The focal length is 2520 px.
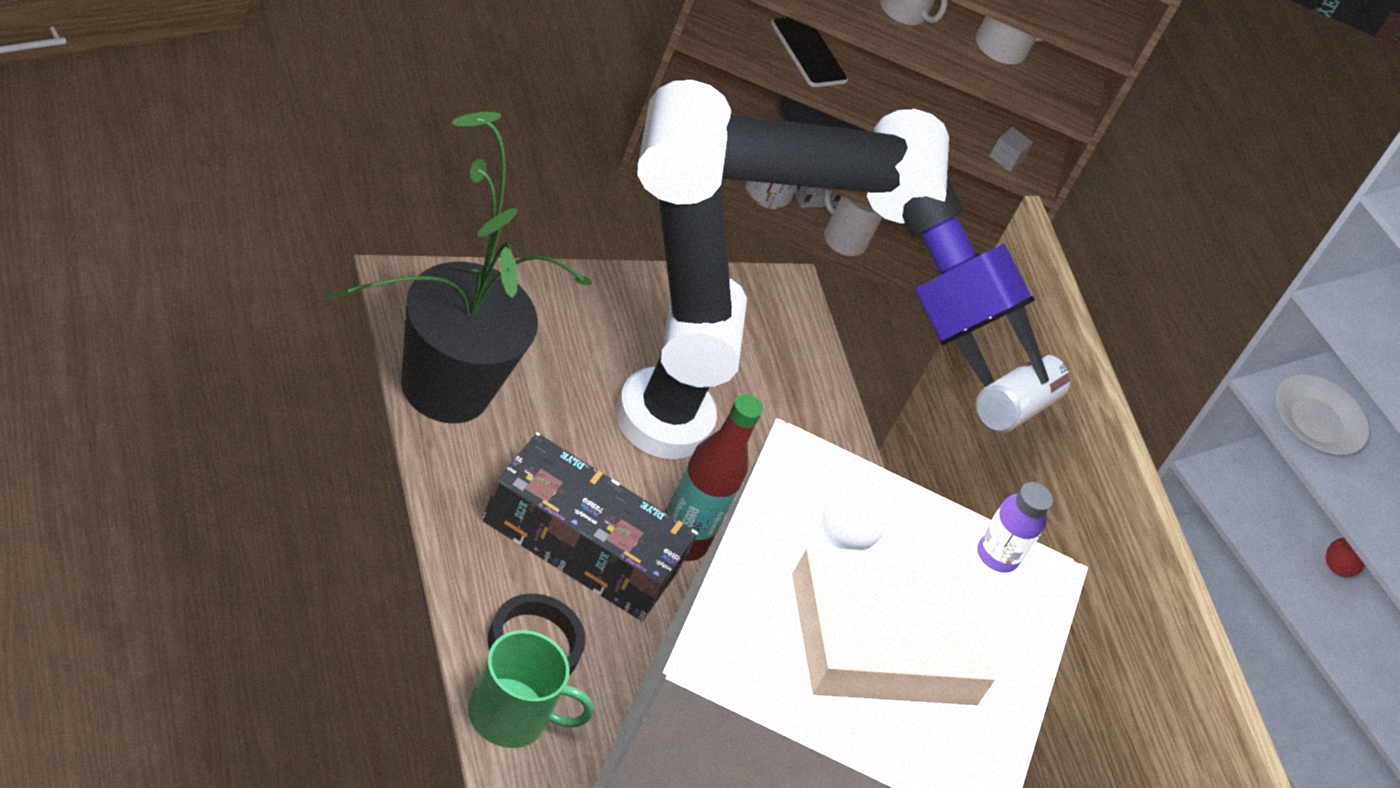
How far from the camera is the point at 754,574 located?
7.078 feet

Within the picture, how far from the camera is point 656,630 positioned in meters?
2.622

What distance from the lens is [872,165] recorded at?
263.2 cm

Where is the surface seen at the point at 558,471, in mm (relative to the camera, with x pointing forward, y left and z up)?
(2626, 148, -81)

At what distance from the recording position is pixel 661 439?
274.9 cm

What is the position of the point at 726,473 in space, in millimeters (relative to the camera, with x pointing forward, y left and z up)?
(2586, -27, -82)

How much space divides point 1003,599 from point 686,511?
0.503m

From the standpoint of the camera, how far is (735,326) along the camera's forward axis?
266.2 cm

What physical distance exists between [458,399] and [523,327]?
0.341 feet

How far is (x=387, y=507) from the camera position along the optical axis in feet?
12.233

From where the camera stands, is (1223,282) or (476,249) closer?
(476,249)

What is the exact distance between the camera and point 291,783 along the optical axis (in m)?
3.387

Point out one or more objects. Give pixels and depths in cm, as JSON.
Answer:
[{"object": "bottle", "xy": [1015, 528], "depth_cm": 219.9}]

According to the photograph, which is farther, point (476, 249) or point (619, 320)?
point (476, 249)

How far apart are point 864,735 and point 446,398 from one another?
0.766m

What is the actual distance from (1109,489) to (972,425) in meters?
0.334

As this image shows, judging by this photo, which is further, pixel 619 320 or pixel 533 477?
pixel 619 320

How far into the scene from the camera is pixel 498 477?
2.688 meters
